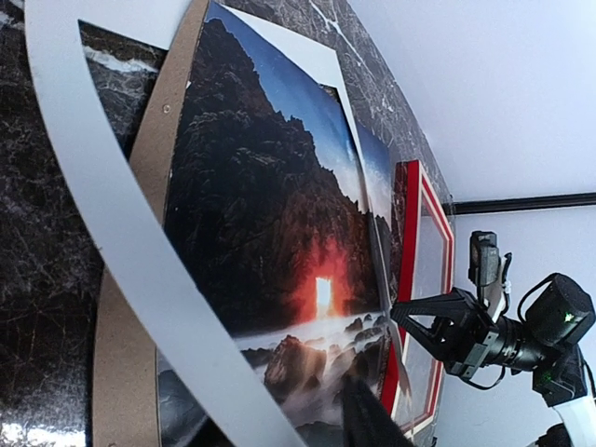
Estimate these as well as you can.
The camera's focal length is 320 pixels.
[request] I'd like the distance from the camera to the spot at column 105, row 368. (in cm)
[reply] 11.2 centimetres.
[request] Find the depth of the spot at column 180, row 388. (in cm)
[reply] 14.3 centimetres.
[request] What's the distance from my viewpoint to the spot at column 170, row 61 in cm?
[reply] 14.7 centimetres.
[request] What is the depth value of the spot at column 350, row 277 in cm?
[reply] 29.1 centimetres.
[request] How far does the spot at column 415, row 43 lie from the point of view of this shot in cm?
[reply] 43.2 centimetres.
